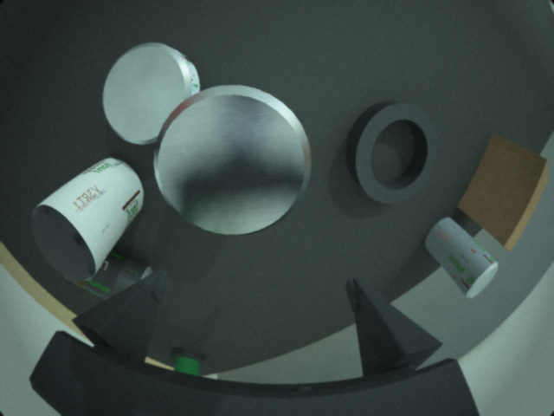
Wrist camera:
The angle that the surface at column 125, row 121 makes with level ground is 0°.
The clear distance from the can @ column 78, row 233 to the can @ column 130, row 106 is 3.5 cm.
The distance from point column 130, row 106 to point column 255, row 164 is 12.9 cm.
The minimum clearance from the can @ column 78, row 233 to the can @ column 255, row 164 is 8.0 cm.
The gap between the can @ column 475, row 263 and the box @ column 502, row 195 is 2.2 cm.
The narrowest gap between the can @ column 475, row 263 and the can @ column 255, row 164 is 26.8 cm.
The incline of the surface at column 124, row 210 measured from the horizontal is 90°.
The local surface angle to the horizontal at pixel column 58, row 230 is 0°.
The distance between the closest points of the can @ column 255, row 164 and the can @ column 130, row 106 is 1.0 cm.
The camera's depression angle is 60°.
